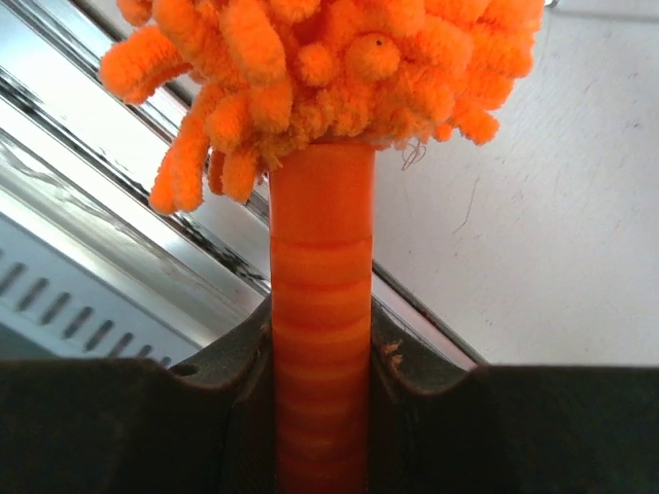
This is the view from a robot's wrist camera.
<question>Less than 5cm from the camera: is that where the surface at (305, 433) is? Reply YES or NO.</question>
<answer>NO.</answer>
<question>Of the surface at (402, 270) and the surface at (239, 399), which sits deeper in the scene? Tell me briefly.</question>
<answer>The more distant is the surface at (402, 270).</answer>
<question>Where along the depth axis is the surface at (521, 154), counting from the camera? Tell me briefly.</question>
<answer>Close to 24.9cm.</answer>
